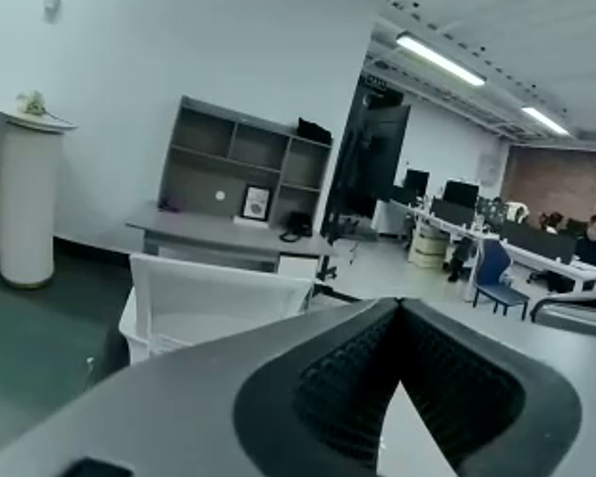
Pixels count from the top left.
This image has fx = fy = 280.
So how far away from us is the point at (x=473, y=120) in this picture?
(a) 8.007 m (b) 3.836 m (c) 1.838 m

b

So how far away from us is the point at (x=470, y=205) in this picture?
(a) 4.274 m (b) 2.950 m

b

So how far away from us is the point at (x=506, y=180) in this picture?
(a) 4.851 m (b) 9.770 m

a

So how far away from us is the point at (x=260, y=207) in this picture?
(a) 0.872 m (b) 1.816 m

b

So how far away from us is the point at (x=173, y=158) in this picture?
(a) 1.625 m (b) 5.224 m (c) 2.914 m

a

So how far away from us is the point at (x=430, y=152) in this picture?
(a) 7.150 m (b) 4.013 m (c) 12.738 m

b

